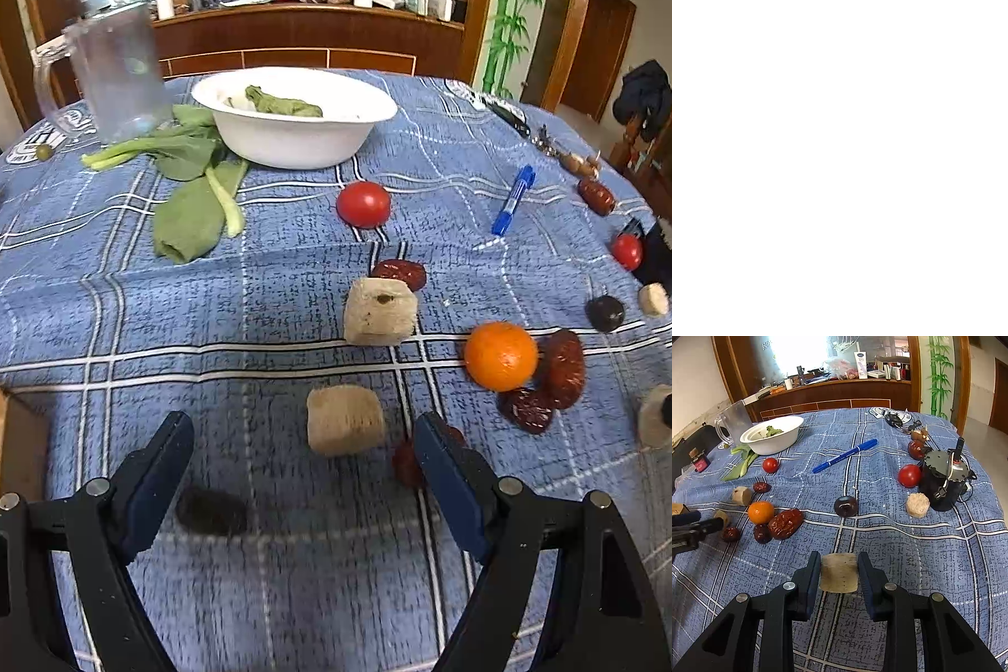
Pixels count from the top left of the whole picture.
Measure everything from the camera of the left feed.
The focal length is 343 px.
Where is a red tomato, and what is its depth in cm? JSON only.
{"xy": [363, 204], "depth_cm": 19.0}
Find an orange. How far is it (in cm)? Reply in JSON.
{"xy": [501, 356], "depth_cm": 13.0}
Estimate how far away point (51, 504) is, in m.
0.06
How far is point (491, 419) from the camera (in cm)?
14.0
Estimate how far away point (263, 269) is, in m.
0.18
